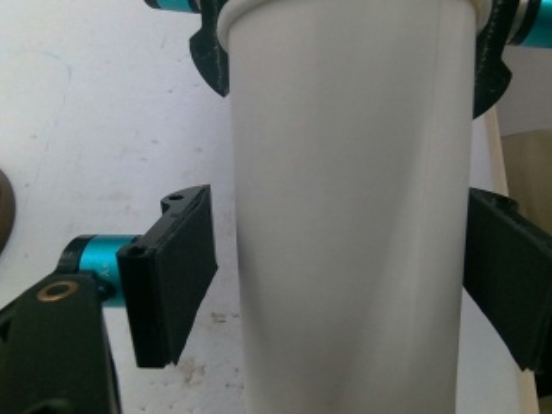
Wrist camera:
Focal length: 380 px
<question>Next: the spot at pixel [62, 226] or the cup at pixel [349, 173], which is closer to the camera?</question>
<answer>the cup at pixel [349, 173]</answer>
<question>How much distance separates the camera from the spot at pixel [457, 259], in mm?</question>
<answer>around 70 millimetres</answer>
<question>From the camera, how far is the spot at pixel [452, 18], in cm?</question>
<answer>around 5.9 centimetres</answer>
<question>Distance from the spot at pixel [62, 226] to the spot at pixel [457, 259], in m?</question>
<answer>around 0.245 metres</answer>
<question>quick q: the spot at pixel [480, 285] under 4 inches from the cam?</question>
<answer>yes</answer>
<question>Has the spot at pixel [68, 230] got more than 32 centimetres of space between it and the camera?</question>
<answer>no</answer>
